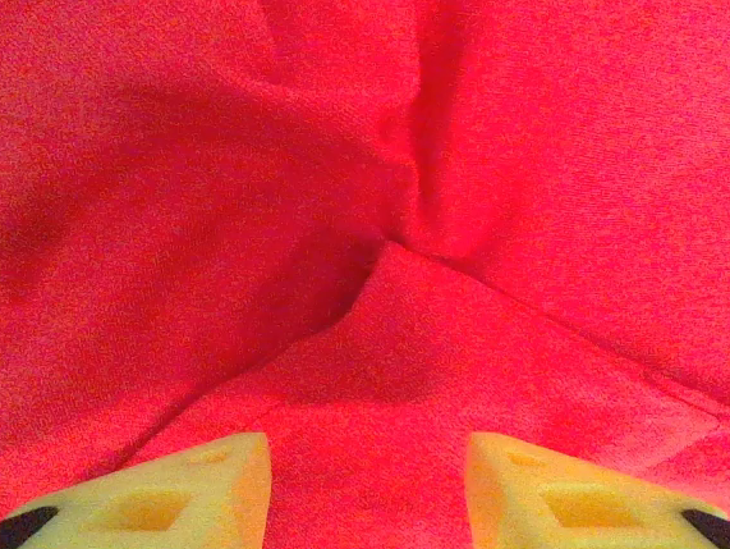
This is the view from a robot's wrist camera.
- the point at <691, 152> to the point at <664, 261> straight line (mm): 27
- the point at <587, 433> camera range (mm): 125
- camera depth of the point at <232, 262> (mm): 113
